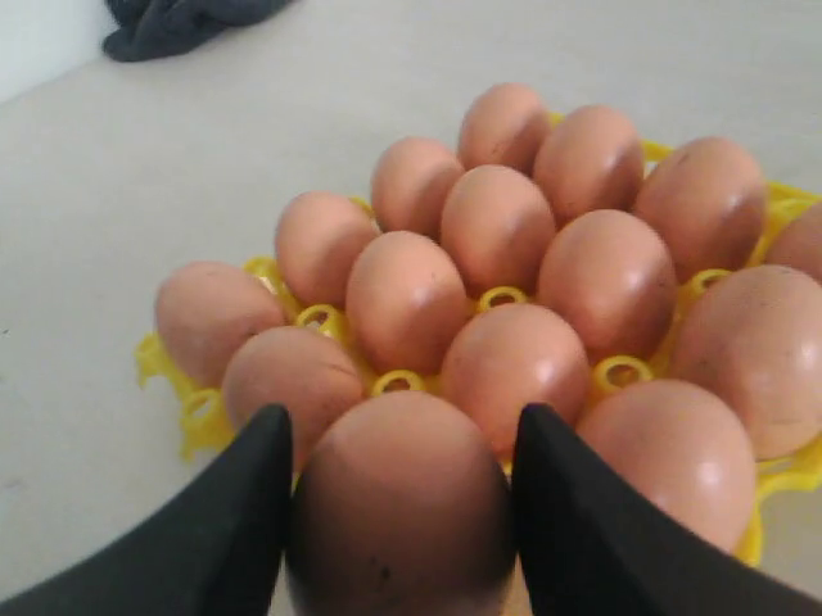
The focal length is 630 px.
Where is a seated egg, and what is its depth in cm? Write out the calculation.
Location: (498, 225)
Edge pixels: (498, 166), (498, 285)
Apparent size = 285 - 166 = 119 px
Physical size: about 4.4 cm
Depth = focal length * physical size / apparent size = 630 * 4.4 / 119 = 23.3 cm
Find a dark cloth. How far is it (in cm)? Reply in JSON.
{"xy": [180, 23], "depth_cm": 59.4}
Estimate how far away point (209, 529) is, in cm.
7.7
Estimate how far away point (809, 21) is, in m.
0.421
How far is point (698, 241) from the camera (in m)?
0.209
